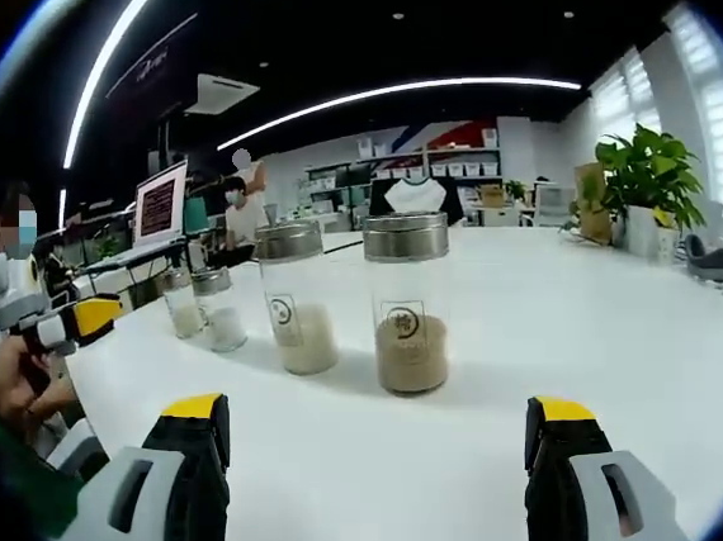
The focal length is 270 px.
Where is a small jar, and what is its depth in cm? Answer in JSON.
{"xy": [403, 245], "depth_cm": 14.3}
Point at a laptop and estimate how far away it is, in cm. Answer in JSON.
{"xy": [159, 197], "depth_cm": 62.3}
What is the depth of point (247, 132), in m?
3.479
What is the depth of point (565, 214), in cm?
196.0
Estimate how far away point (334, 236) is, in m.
1.133
